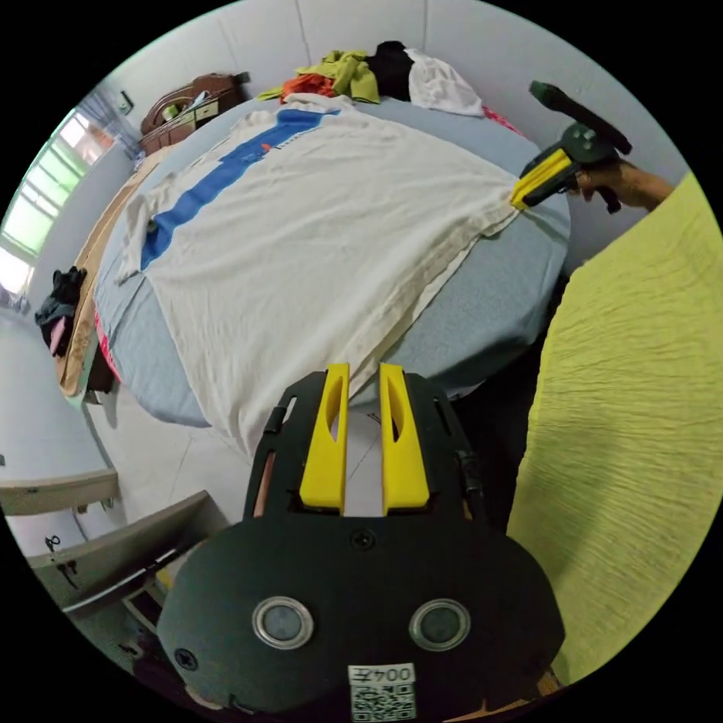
Input: Depth ordering question: the spot at 323,260 in front of the spot at 214,510 relative to the camera? Write 1 for yes and 0 for no.
Output: 1
Input: How far is the spot at 285,187 from where the picture was taken? Give it in inches.
Output: ~10.4 inches
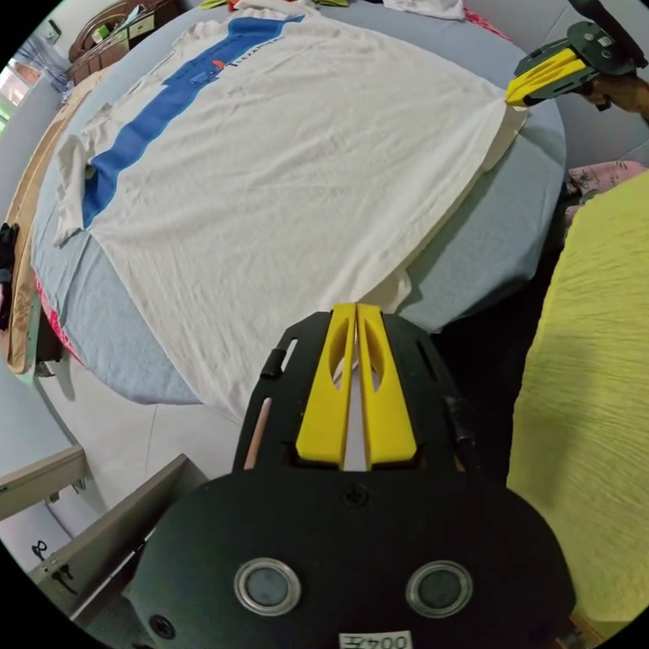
Input: Depth ordering question: the spot at 166,450 in front of the spot at 344,129 relative to the camera? Write 1 for yes and 0 for no.
Output: 0
Input: How far is the spot at 234,130 from where the picture was taken? Give it in inches.
Output: ~9.0 inches
